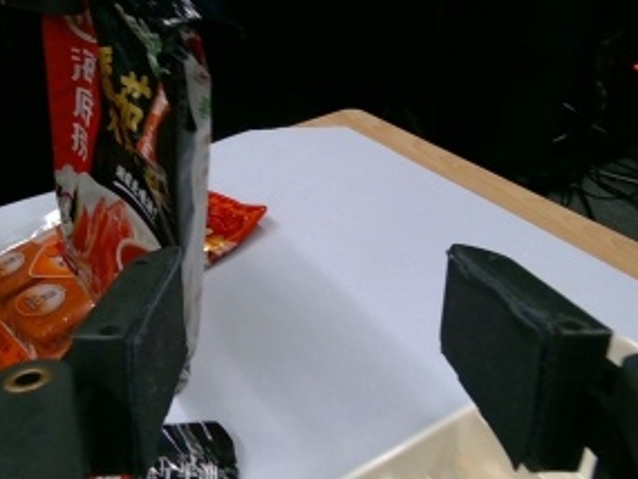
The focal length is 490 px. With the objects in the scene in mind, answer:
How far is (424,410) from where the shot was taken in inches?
12.14

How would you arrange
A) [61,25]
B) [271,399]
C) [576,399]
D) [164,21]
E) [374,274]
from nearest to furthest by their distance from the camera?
[576,399]
[164,21]
[61,25]
[271,399]
[374,274]

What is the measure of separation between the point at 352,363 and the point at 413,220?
7.21 inches

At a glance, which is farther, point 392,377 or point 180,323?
point 392,377

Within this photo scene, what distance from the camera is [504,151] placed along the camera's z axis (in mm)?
1689

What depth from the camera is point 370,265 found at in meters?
0.42

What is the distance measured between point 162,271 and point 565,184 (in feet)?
6.22

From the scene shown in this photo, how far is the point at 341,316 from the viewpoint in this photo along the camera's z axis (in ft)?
1.23

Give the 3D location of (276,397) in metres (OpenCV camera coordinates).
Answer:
(-0.028, 0.103, 0.316)

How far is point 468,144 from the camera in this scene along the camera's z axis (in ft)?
5.68

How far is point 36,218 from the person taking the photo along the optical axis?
0.48 meters

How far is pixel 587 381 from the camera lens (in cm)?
7.2

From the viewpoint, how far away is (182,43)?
15.5 centimetres

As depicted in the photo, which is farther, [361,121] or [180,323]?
[361,121]

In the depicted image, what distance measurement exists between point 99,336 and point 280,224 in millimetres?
409

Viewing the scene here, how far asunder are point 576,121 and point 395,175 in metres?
1.42

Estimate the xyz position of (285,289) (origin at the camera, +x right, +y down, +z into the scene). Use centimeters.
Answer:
(-2.8, 4.1, 39.9)

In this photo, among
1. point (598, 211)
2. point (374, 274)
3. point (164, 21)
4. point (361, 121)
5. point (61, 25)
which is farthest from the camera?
point (598, 211)

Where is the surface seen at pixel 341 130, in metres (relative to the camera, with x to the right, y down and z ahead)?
(0.027, -0.140, 0.638)

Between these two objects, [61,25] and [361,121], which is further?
[361,121]

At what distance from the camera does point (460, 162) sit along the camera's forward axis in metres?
0.60

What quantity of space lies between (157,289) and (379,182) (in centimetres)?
46.9

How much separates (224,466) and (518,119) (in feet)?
5.21
